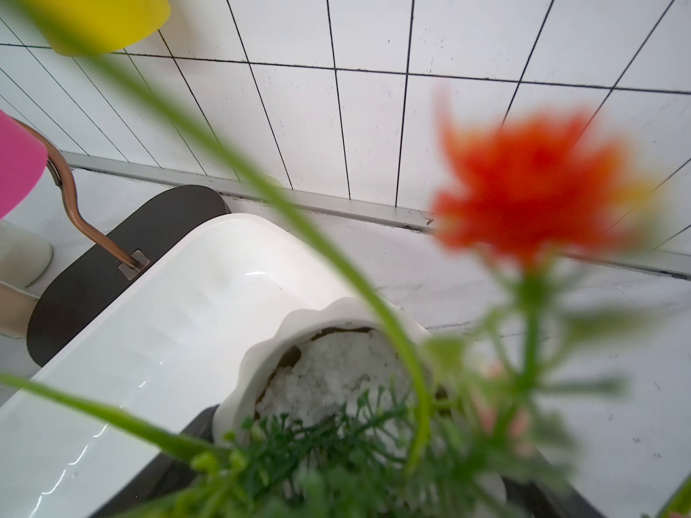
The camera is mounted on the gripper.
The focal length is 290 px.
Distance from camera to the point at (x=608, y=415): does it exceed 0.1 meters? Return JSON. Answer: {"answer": true}
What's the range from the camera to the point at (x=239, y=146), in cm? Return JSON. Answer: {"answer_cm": 33.7}
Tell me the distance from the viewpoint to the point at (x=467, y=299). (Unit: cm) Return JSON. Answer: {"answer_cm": 26.9}
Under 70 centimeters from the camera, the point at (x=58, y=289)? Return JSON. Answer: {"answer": true}
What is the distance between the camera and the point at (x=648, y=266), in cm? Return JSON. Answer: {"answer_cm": 27.2}
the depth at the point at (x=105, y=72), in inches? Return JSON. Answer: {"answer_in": 12.3}
